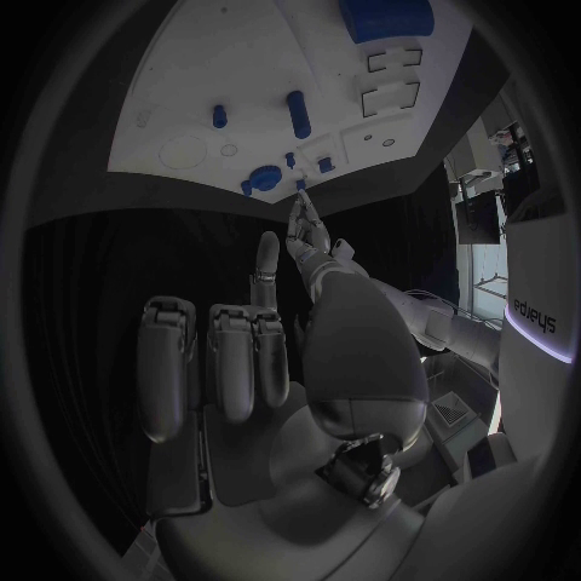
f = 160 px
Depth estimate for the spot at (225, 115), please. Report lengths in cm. 11 cm
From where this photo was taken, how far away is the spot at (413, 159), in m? 0.28 m
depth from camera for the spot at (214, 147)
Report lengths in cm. 17 cm
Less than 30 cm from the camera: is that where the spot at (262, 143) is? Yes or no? yes
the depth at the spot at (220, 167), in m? 0.22 m
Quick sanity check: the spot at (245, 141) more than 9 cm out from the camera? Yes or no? yes
